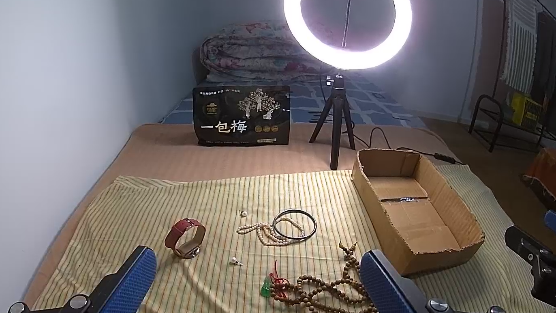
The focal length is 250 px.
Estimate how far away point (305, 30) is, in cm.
43.4
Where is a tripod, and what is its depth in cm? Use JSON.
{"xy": [336, 116], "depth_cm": 51.2}
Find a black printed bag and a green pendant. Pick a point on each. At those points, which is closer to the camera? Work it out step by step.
Black printed bag: pixel (241, 116), depth ≈ 58.7 cm
Green pendant: pixel (266, 289), depth ≈ 30.1 cm
Depths: 30.1 < 58.7
Answer: green pendant
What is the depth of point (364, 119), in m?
0.79
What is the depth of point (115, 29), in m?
0.50
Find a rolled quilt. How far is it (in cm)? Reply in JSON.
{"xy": [255, 52], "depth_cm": 114.7}
